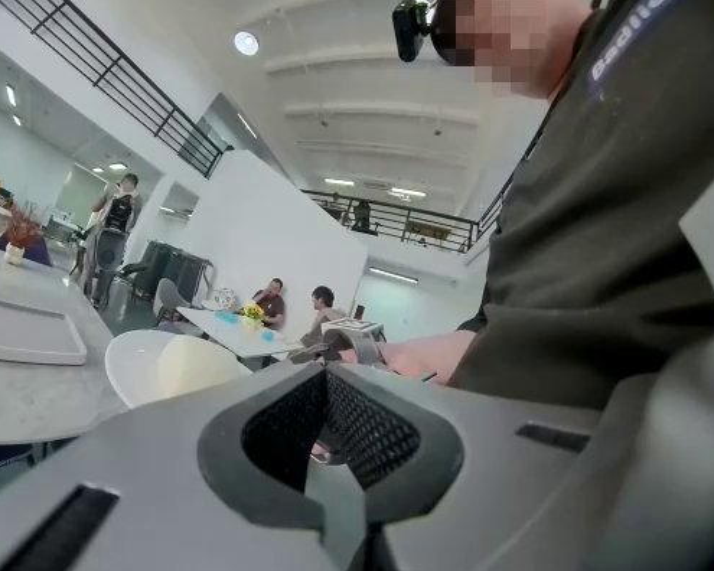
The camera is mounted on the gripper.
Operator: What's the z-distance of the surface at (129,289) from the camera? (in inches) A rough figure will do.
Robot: The camera is 93 in from the surface at (129,289).
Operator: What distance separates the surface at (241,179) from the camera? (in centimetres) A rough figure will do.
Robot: That's 341 cm.
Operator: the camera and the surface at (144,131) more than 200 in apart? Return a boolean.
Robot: false
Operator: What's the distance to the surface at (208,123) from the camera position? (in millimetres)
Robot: Looks like 3348 mm.
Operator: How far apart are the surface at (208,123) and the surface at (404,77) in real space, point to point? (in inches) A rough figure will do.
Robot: My estimate is 176 in.
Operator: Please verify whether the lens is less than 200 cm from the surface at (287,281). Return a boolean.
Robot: false
